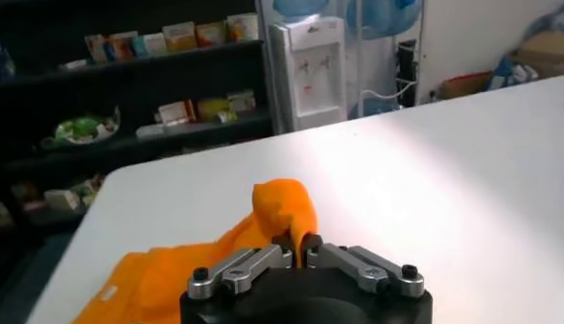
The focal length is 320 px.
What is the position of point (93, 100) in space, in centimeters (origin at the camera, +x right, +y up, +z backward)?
(-102.6, 33.6, -169.7)

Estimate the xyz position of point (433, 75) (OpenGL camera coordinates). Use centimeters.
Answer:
(101.1, 58.0, -210.9)

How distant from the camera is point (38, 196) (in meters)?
1.79

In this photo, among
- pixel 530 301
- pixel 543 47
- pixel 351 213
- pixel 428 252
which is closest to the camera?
pixel 530 301

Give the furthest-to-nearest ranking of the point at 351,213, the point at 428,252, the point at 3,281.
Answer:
the point at 3,281, the point at 351,213, the point at 428,252

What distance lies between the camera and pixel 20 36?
151.1cm

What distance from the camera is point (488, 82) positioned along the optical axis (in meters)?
2.08

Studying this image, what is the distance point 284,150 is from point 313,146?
5.2 centimetres

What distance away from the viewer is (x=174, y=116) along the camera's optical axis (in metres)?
1.72

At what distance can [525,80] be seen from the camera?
6.081 ft

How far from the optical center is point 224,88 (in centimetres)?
181.1

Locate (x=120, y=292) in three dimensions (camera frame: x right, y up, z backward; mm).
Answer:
(-164, -132, -314)

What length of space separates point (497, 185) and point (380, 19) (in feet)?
4.22

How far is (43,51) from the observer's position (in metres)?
1.56

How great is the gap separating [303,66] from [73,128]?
1.17 meters

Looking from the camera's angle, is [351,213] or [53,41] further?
[53,41]

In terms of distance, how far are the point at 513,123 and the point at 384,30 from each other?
1132 millimetres

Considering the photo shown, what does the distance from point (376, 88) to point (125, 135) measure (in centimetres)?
152.8

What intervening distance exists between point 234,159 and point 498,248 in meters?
0.40

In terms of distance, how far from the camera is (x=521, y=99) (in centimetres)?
62.0

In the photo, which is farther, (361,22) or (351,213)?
(361,22)

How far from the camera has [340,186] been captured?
451mm

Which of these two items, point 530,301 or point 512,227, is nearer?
point 530,301
